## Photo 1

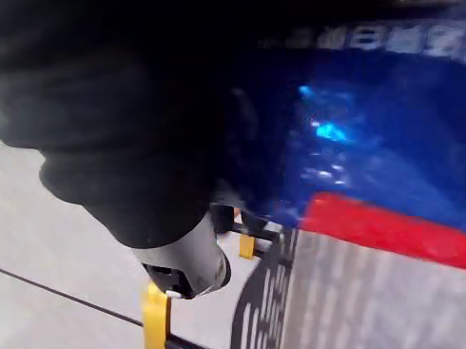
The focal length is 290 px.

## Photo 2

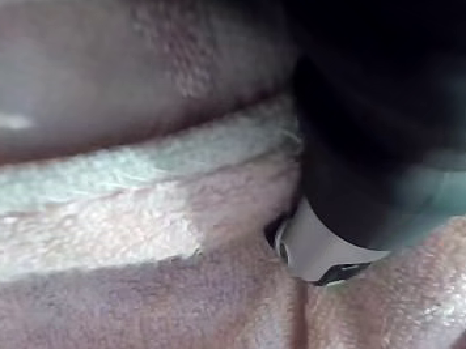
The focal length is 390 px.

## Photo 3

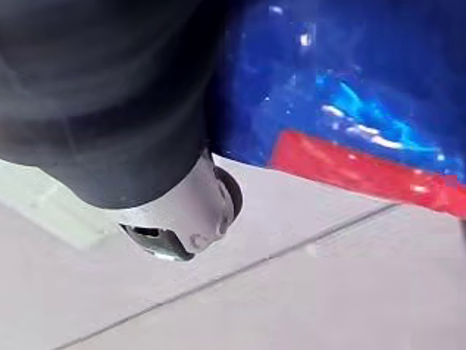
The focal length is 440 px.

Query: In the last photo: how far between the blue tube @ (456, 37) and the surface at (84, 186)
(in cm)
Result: 6.3 cm.
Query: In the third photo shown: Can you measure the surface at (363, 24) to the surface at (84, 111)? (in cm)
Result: 4.4 cm.
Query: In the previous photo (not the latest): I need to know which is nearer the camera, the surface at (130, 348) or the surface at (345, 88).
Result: The surface at (345, 88).
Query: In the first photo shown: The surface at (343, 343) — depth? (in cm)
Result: 25.2 cm.
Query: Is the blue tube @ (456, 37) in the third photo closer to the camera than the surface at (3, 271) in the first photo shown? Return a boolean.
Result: True
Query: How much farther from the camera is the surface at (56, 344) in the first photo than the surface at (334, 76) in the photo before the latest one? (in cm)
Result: 35.4 cm.
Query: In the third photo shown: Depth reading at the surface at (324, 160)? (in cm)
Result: 8.0 cm.
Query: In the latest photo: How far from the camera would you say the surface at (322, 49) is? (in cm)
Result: 6.9 cm.
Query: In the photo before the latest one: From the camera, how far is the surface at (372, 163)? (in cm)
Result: 7.0 cm.
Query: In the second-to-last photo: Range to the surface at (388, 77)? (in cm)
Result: 6.0 cm.
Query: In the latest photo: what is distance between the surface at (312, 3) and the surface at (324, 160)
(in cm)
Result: 2.7 cm.
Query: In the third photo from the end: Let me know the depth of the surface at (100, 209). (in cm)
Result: 6.2 cm.
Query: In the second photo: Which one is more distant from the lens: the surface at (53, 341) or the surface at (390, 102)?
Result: The surface at (53, 341).
